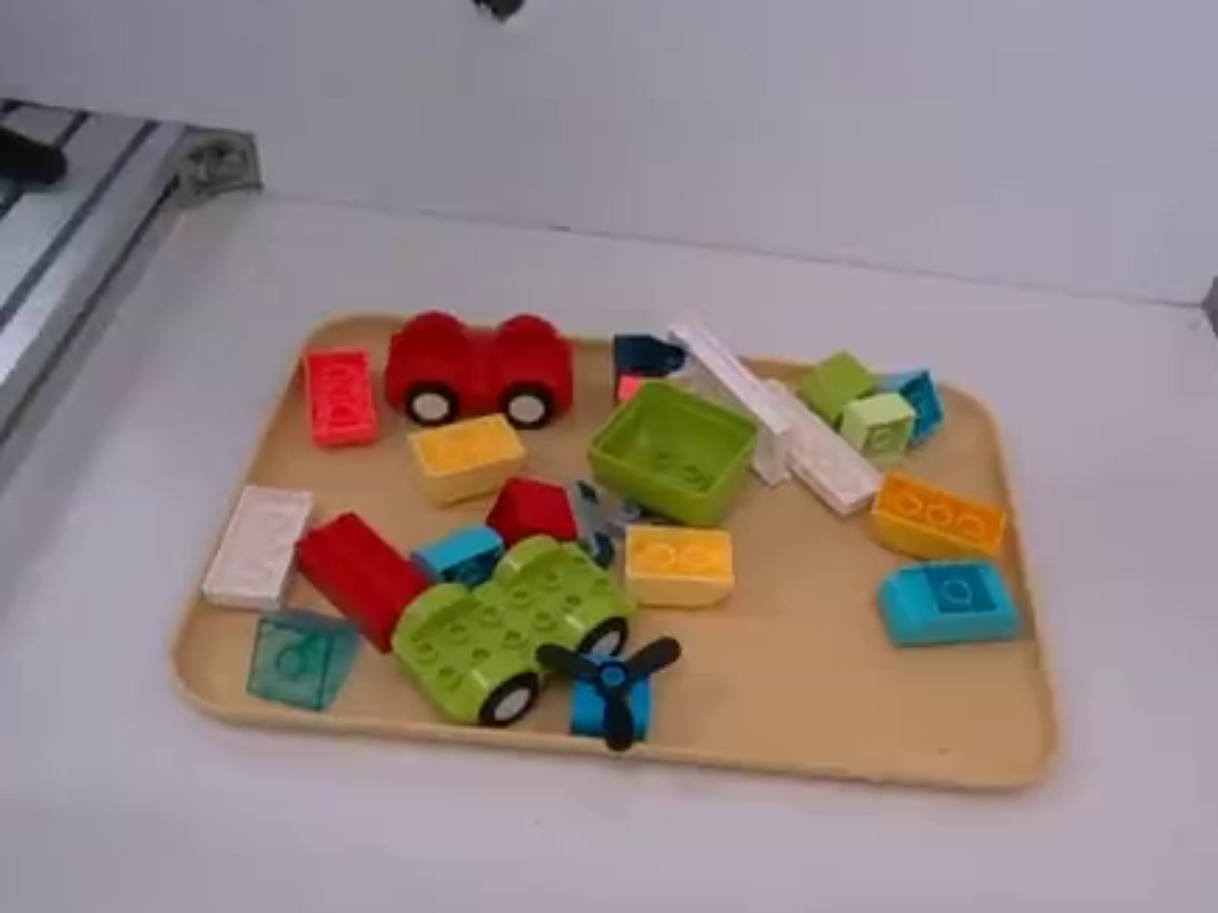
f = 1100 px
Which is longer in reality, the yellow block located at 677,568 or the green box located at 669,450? the green box
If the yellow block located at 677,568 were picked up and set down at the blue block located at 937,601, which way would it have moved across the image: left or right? right
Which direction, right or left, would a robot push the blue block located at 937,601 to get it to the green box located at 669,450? left
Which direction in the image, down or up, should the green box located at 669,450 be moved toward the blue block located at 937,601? down
